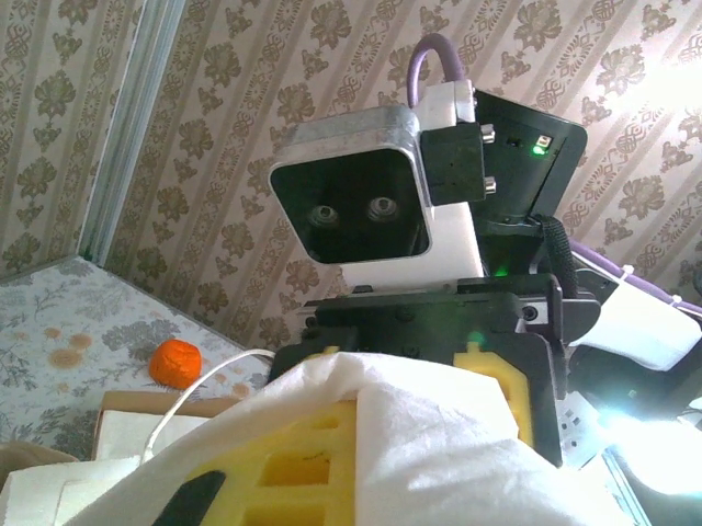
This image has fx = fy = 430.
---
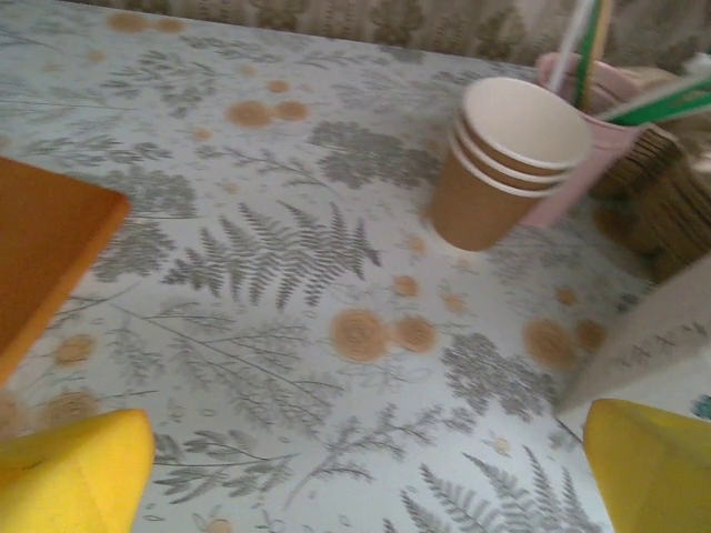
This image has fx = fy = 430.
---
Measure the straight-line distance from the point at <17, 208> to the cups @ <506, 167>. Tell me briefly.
They're about 12 in apart.

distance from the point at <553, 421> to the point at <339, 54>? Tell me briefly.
17 in

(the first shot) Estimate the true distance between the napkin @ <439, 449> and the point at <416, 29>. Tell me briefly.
Close to 28 in.

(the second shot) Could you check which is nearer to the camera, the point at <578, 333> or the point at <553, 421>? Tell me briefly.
The point at <553, 421> is in front.

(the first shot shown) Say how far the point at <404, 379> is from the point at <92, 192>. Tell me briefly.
Somewhere around 35 in.

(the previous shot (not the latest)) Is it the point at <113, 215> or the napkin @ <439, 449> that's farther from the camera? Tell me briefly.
The point at <113, 215> is more distant.

